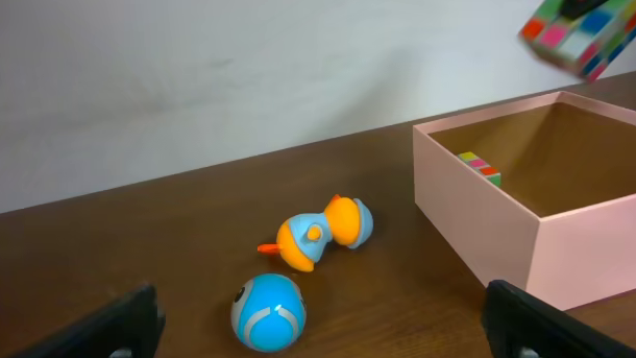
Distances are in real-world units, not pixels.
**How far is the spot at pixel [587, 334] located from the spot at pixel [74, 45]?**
0.642 m.

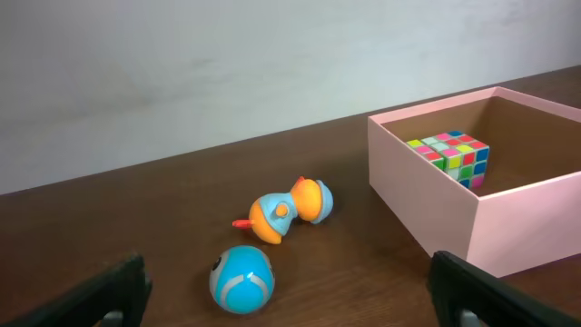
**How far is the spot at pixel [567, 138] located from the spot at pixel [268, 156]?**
0.411 m.

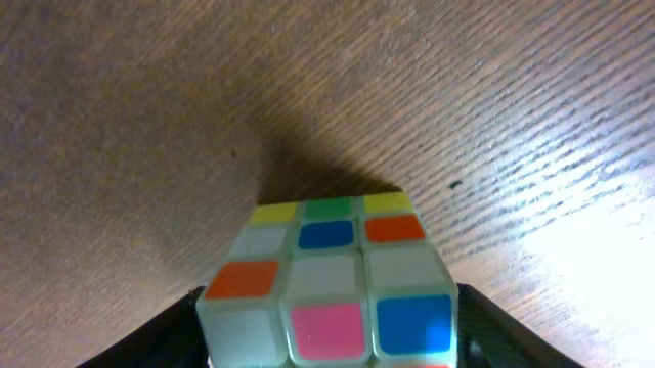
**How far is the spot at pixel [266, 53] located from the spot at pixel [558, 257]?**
0.129 m.

